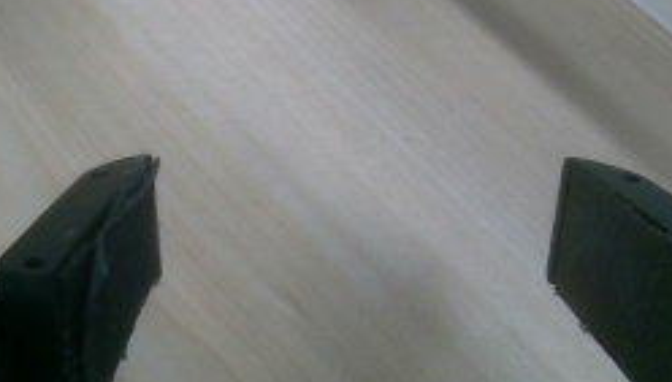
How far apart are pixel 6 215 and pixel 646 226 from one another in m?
0.129

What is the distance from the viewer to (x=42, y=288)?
62mm

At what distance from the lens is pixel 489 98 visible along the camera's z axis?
15.2cm

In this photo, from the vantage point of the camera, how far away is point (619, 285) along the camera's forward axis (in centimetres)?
8.5

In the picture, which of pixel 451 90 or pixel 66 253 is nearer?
pixel 66 253

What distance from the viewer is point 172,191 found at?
13.8cm

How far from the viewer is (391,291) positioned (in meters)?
0.139

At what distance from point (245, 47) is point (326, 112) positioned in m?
0.027

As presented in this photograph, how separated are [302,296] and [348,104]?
48 mm

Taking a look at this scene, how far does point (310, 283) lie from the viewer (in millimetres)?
137

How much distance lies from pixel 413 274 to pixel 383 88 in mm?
47

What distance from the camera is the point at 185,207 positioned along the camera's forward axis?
138 millimetres

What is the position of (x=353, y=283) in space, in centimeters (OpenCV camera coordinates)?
(0.4, 2.1, 13.8)

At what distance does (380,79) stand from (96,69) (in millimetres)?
72

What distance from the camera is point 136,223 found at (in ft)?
0.284

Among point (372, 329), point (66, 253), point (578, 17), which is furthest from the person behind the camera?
point (578, 17)

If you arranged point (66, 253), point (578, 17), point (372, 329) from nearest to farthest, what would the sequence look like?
point (66, 253) < point (372, 329) < point (578, 17)

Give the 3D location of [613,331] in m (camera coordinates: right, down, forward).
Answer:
(0.039, 0.020, 0.087)

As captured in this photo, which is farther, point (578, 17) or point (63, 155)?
point (578, 17)

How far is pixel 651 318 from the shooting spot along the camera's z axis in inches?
3.11

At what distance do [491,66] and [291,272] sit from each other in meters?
0.074

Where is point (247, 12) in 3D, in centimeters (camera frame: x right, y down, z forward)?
(-2.3, -4.7, 15.1)

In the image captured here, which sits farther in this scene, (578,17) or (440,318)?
(578,17)
